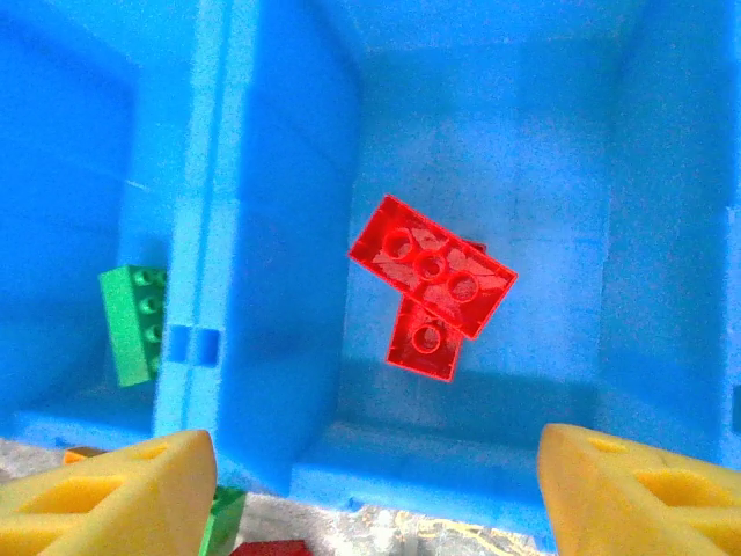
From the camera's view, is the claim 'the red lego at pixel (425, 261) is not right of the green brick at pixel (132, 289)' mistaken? Yes.
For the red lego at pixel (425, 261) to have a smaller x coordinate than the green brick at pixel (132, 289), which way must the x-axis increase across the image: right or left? Left.
